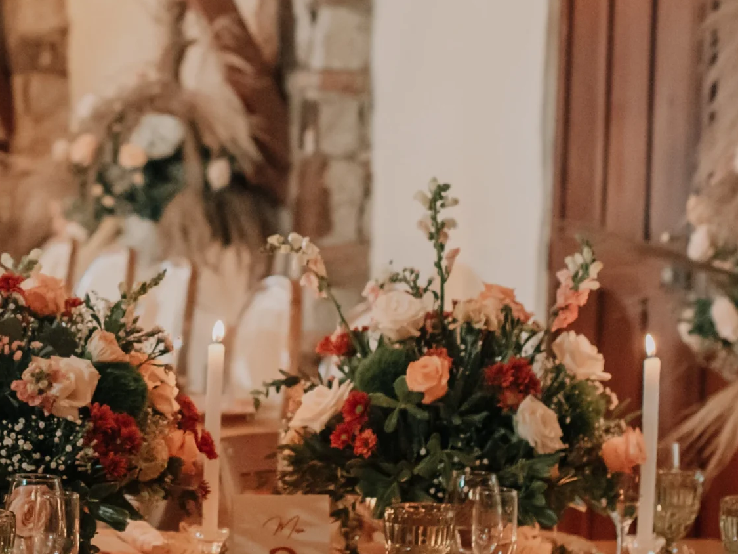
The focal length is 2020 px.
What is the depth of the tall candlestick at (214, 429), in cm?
265.4
